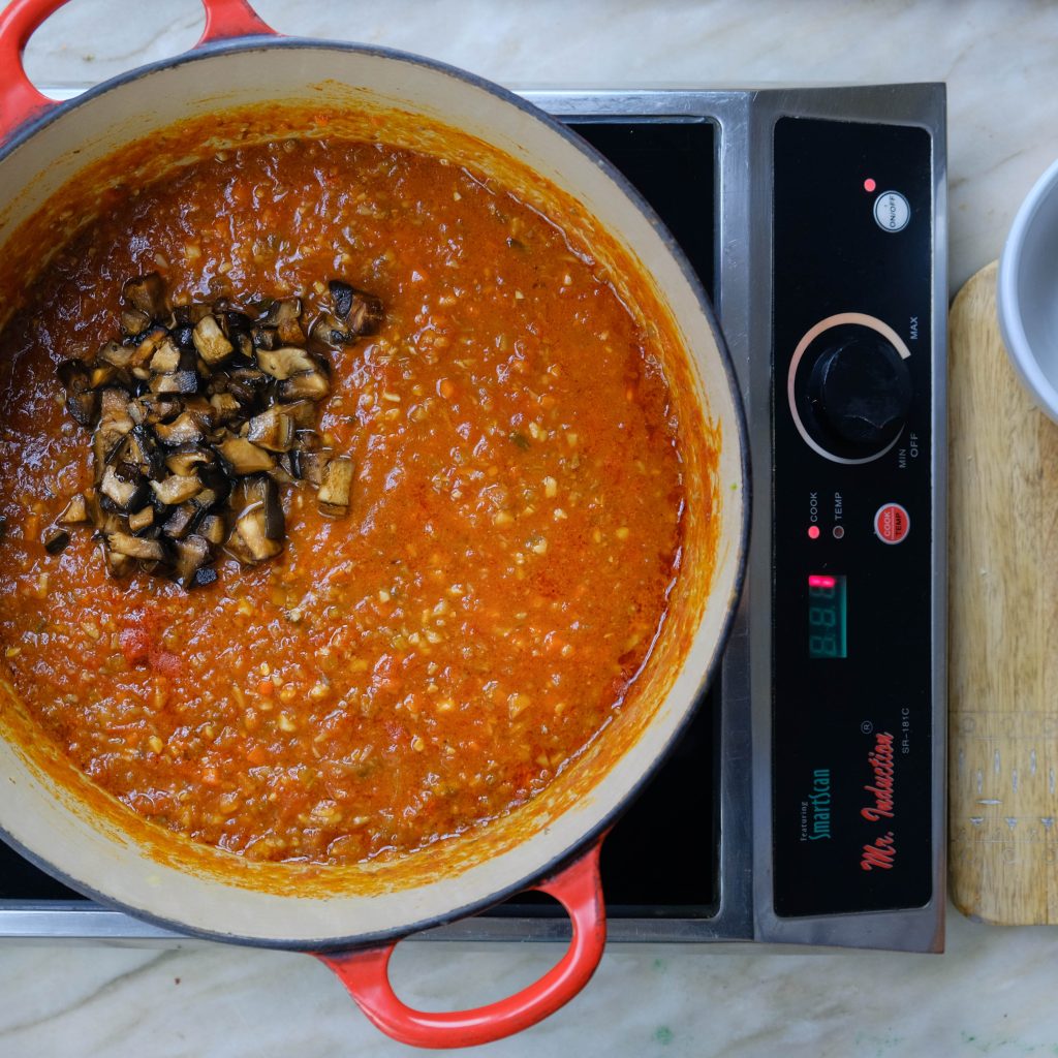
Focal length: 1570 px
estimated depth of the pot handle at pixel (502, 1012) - 20 in.
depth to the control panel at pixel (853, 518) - 23 in.
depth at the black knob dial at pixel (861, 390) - 22 in.
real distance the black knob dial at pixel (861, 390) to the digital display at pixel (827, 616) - 3 in.
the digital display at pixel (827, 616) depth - 23 in.
